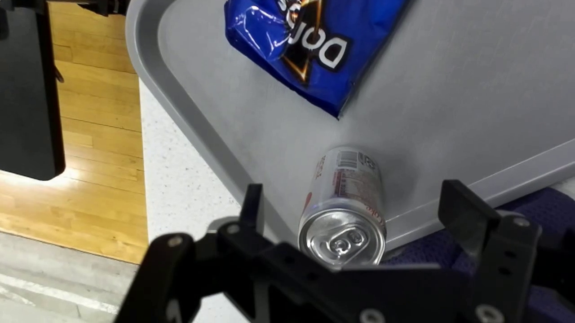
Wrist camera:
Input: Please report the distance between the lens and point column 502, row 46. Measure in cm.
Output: Approximately 23.8 cm.
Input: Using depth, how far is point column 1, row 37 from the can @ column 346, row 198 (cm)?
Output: Approximately 34.9 cm.
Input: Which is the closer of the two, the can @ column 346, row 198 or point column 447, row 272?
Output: Point column 447, row 272 is the nearer one.
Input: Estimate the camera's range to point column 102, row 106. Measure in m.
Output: The depth is 1.323 m.
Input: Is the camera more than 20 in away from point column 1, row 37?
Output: No.
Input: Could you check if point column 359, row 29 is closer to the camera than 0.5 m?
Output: Yes.
